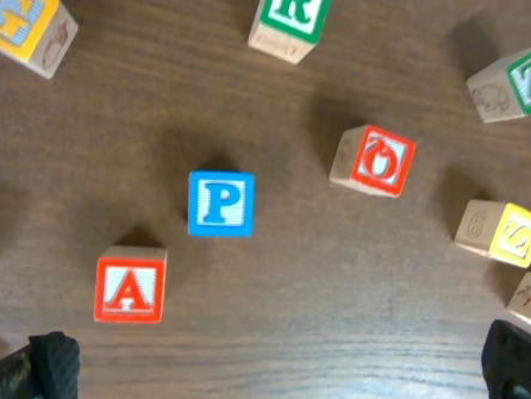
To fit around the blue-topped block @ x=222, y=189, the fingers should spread 0.031 m.
